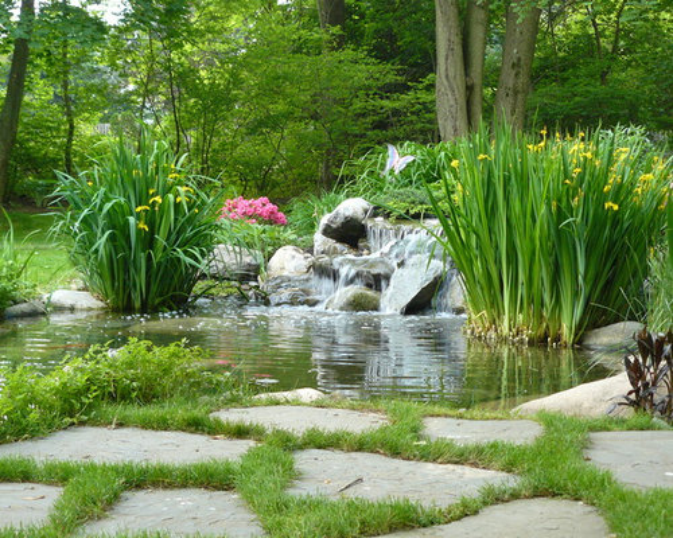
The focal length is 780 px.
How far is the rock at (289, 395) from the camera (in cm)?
403.1
